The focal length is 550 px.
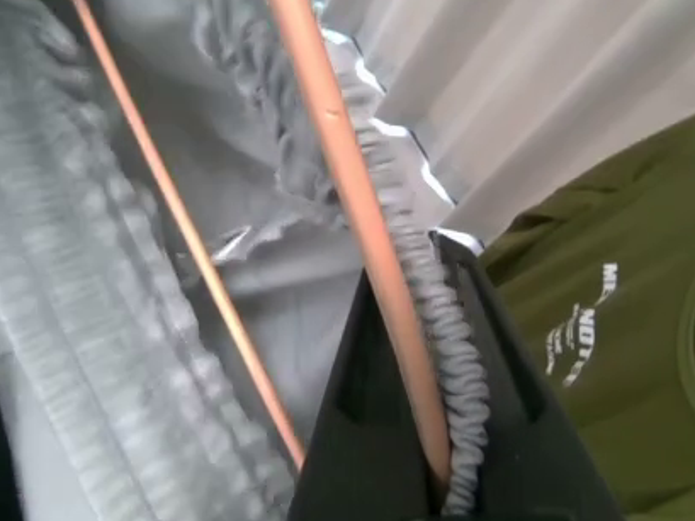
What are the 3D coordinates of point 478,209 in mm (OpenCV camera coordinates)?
(369, -144, 1525)

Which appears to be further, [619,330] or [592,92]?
[592,92]

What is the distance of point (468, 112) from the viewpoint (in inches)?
59.89

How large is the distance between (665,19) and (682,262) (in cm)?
77.1

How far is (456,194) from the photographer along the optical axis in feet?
5.380

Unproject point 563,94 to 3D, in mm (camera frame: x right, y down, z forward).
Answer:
(506, -390, 1256)

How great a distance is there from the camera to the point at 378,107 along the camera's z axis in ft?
5.555

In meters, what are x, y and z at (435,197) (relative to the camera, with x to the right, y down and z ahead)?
(0.271, -0.192, 1.659)

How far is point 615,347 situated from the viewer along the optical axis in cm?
50.4

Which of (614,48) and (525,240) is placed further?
(614,48)

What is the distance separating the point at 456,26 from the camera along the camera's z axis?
4.632 ft

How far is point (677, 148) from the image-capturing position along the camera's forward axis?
0.567 metres

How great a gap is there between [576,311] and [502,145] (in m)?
0.970

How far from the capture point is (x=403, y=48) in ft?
5.303

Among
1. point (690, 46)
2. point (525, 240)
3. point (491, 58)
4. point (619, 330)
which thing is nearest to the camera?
point (619, 330)

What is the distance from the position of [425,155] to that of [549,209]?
3.416ft

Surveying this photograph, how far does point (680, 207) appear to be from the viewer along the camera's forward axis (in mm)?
521

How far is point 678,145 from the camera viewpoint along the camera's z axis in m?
0.567

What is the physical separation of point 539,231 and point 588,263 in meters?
0.131

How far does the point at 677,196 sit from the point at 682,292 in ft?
0.385

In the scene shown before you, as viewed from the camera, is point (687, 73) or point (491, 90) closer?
point (687, 73)

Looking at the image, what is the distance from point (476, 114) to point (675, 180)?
998 millimetres

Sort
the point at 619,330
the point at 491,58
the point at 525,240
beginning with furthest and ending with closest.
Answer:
the point at 491,58 → the point at 525,240 → the point at 619,330
